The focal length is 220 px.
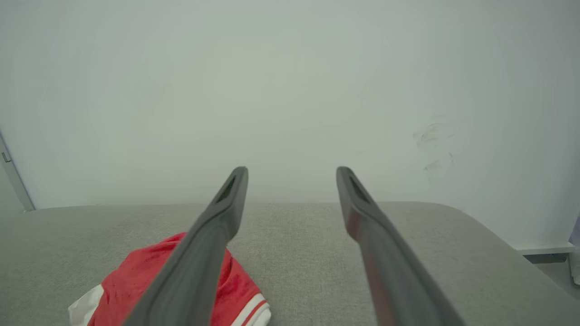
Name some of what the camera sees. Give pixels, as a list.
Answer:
- garment (129,278)

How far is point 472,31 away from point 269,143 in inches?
22.93

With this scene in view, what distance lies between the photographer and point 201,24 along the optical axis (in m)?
0.55

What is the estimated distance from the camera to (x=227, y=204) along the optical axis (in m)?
0.08

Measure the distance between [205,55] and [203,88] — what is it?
3.32 inches

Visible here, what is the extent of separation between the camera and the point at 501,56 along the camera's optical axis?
0.52 meters

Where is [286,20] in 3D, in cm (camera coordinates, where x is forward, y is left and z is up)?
(53.7, 0.7, 34.9)

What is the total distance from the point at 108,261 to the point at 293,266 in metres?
0.29

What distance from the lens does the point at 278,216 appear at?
44.1cm

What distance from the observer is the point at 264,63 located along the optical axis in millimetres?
571

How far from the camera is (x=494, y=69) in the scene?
535 mm

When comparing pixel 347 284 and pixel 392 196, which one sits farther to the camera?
pixel 392 196

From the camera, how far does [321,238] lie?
0.36 metres

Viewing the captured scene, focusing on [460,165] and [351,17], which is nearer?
[351,17]

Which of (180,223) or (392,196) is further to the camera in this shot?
(392,196)

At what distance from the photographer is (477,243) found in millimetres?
348

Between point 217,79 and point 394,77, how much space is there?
0.47m

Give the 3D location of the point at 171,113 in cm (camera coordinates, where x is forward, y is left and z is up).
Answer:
(63.0, 33.9, 13.9)
